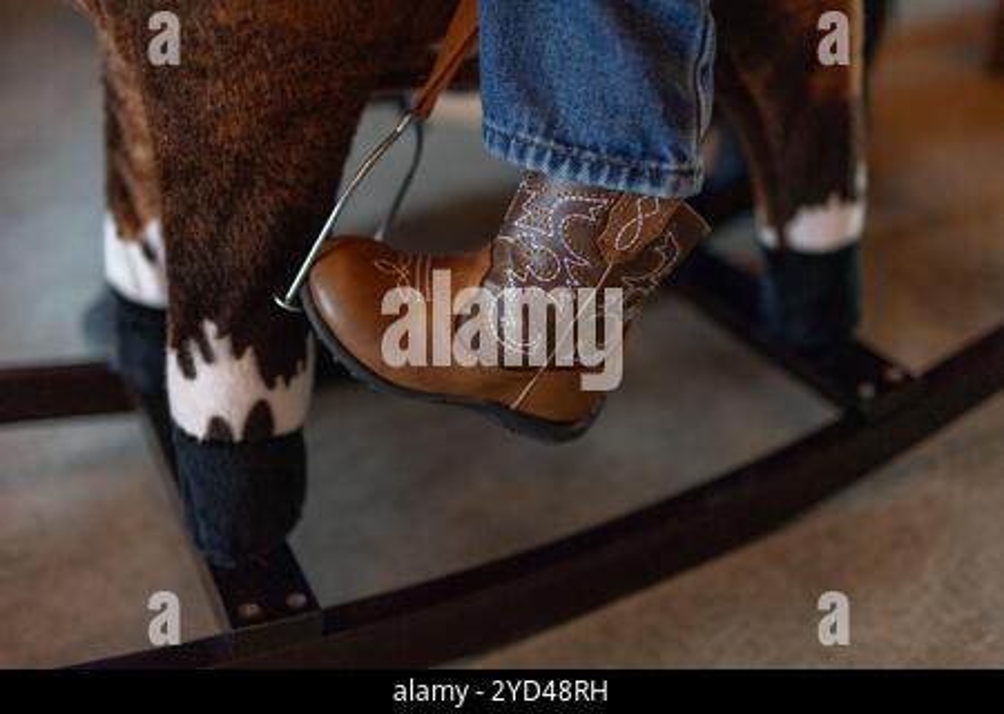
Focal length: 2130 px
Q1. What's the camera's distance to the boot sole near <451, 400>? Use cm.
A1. 122.4

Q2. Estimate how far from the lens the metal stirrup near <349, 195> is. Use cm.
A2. 117.8

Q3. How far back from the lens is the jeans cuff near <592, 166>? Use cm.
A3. 113.3

